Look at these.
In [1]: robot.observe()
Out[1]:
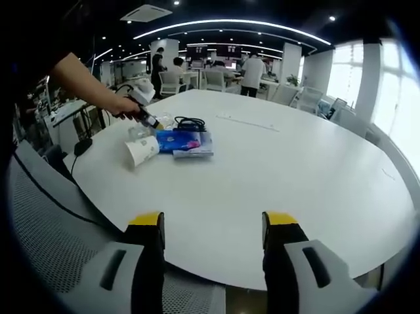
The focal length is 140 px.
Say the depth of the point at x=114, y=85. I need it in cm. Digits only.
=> 413.8
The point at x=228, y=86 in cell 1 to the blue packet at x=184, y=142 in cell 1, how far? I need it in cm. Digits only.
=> 241.0
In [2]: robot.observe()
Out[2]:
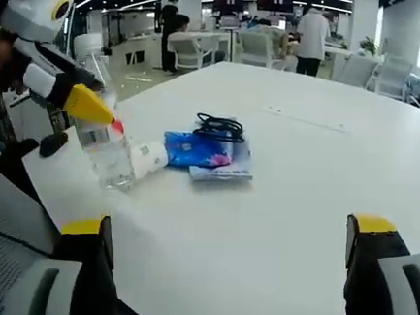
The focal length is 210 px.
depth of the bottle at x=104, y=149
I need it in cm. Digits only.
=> 18.7
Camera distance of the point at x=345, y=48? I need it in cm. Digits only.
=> 398.0
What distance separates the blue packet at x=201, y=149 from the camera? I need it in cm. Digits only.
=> 39.4
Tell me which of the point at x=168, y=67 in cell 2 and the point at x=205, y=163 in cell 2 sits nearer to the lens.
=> point at x=205, y=163 in cell 2
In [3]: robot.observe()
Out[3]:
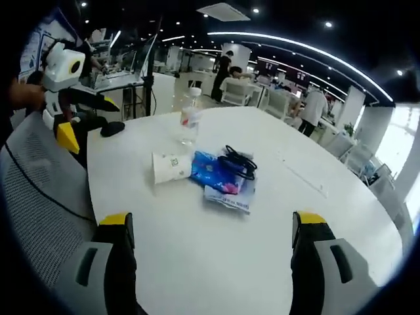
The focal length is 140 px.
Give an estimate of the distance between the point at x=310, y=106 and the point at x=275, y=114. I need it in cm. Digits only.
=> 76.6
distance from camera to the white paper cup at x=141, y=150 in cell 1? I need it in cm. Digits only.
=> 31.8
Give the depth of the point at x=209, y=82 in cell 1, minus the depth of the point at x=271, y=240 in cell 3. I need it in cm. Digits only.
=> 216.8
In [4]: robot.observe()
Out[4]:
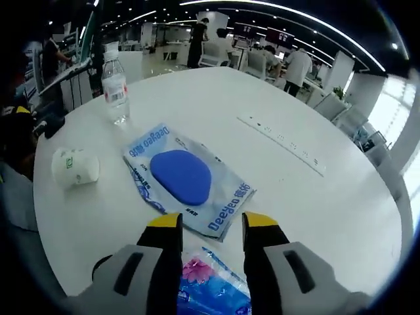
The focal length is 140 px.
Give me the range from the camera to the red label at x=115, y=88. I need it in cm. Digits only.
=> 21.6
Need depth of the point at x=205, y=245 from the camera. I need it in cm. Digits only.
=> 15.4
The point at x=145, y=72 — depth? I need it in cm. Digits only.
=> 273.5
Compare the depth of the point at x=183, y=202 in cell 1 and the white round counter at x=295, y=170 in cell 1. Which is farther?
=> white round counter at x=295, y=170 in cell 1
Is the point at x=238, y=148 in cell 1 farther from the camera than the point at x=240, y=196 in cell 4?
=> Yes
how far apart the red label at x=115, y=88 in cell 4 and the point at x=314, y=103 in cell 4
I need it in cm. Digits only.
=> 297.1
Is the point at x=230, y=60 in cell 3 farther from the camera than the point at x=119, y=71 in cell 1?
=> No
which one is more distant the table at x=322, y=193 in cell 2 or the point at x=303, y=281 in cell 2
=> table at x=322, y=193 in cell 2
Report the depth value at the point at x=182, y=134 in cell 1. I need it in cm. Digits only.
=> 40.3
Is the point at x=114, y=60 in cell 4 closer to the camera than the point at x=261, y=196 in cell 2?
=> Yes
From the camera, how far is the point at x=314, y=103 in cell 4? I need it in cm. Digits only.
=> 203.1
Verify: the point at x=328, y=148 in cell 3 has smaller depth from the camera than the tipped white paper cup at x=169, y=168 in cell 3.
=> No
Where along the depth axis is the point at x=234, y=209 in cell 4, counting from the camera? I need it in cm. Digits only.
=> 17.2
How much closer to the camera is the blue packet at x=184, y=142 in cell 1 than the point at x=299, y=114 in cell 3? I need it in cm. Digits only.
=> 177.3
